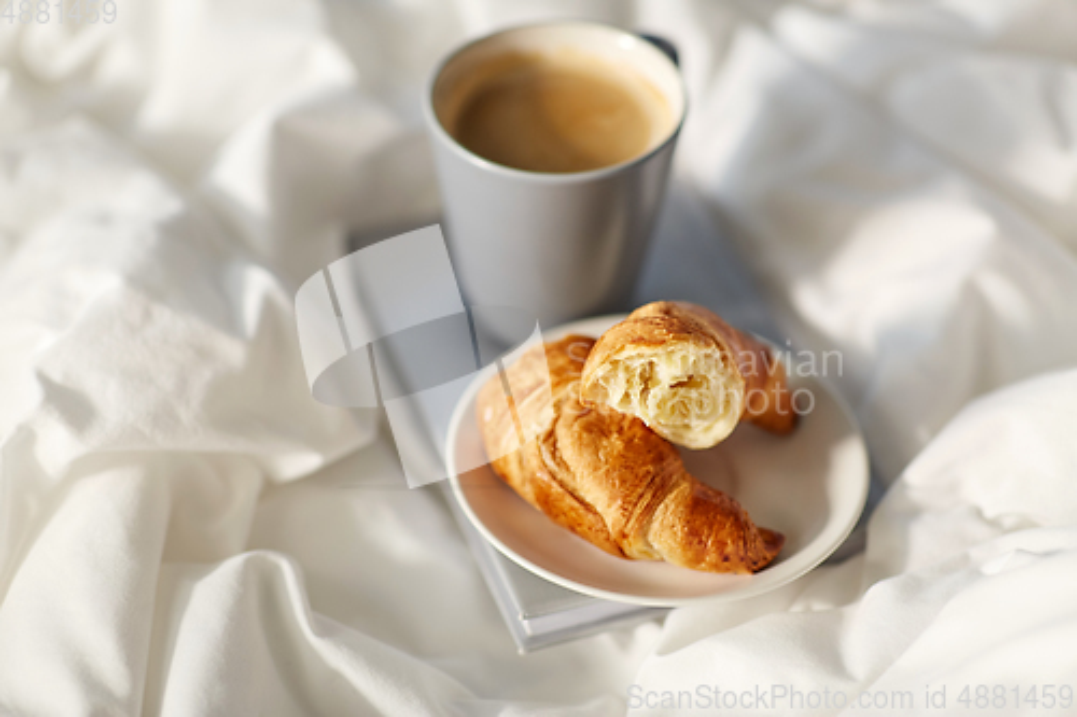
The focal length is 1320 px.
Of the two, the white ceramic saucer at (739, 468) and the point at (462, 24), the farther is the point at (462, 24).
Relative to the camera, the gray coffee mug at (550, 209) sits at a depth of 47.9 cm.
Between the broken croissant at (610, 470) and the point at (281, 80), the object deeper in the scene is the point at (281, 80).
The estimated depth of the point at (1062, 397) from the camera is 45.8 cm.
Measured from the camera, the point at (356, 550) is 48.1 cm away.
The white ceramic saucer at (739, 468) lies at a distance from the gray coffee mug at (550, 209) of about 11.5 cm.
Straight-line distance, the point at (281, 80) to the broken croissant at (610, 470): 27.8 cm.
